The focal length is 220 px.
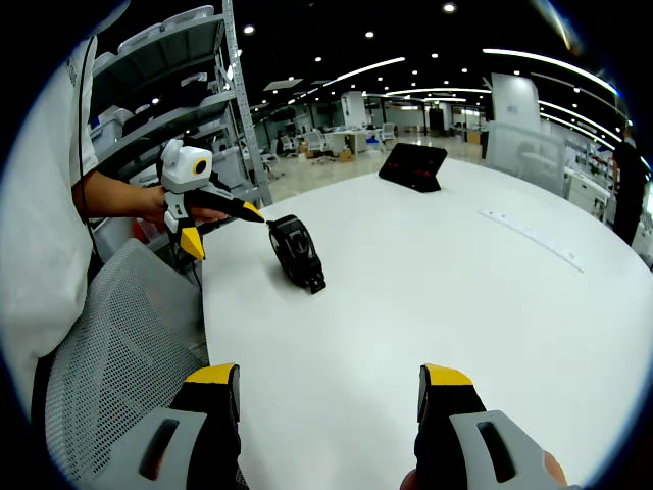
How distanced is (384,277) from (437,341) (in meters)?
0.118

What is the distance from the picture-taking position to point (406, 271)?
29.1 centimetres

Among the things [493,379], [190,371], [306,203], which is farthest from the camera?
[306,203]

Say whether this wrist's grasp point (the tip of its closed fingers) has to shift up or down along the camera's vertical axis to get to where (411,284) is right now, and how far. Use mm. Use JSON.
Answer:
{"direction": "up", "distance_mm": 29}

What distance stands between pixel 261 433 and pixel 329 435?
0.200ft

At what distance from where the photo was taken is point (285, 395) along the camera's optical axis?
172mm

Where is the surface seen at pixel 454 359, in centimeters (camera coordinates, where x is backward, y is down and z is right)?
(-17.2, 10.0, 12.4)

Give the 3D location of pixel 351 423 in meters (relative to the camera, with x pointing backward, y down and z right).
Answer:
(-0.144, 0.139, 0.019)

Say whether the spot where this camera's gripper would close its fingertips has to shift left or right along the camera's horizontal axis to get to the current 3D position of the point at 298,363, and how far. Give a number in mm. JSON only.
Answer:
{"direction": "left", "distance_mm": 36}

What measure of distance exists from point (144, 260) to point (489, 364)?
45.3 cm

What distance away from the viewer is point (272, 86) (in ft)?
12.992

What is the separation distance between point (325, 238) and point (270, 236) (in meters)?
0.120

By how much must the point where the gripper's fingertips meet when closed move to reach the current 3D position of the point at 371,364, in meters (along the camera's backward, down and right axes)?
(-0.064, 0.041, 0.037)

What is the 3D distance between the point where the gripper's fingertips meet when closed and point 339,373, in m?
0.078

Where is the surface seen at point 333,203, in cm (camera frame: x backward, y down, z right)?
(-52.8, -13.8, 0.9)

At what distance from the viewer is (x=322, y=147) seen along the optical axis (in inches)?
179.28

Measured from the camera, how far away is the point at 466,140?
14.013ft

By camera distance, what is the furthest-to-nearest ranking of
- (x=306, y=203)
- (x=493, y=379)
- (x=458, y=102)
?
(x=458, y=102)
(x=306, y=203)
(x=493, y=379)

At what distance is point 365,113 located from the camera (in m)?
4.859

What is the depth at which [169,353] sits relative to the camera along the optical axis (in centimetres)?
18.7

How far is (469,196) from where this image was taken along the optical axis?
0.480m

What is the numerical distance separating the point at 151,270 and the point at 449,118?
6.815 metres

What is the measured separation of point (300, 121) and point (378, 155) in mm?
2494

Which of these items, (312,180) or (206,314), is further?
(312,180)

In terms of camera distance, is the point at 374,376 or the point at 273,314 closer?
the point at 374,376

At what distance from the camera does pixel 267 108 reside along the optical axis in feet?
15.461
